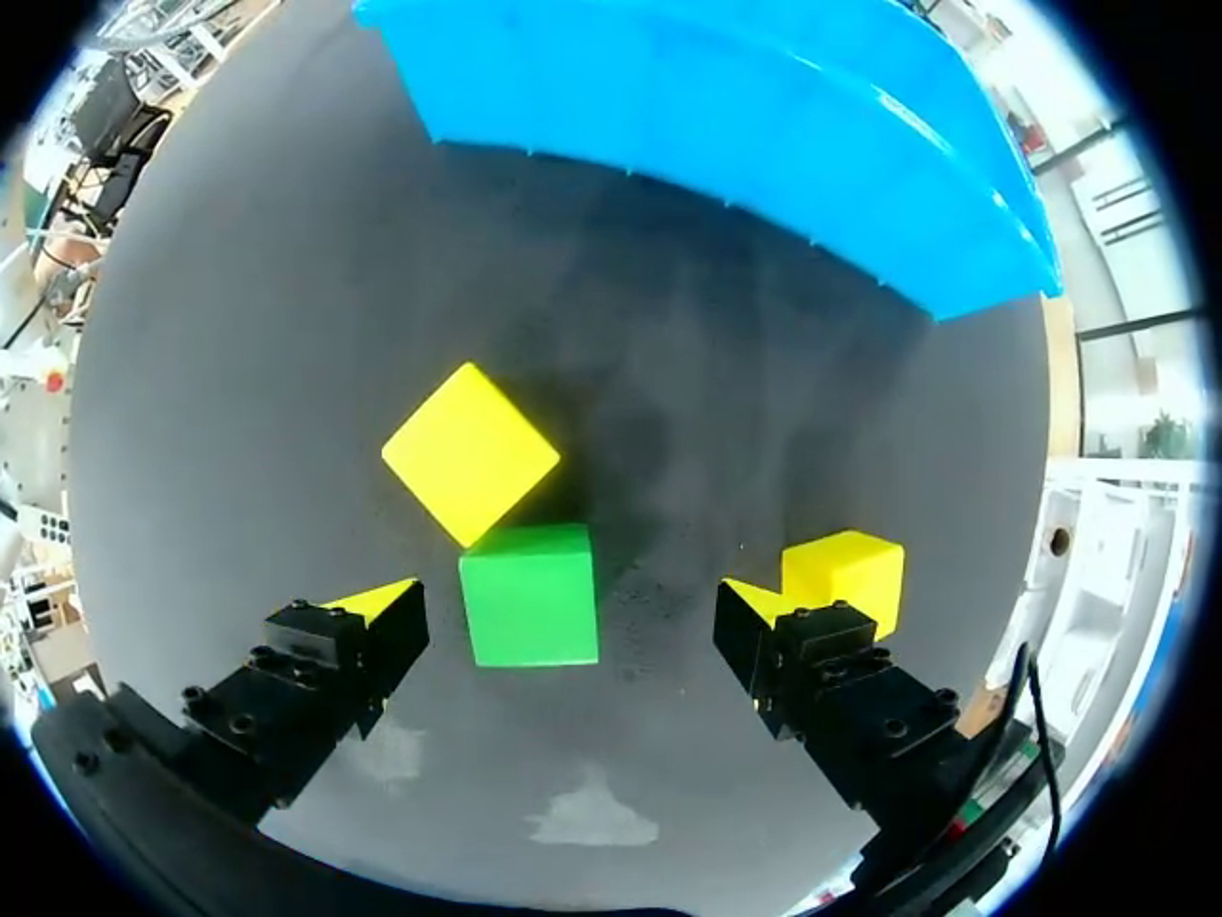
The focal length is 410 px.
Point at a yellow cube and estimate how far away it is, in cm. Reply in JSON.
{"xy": [470, 451], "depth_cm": 8.2}
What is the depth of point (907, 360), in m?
0.111
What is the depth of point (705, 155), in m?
0.091
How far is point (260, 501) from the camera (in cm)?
11.0
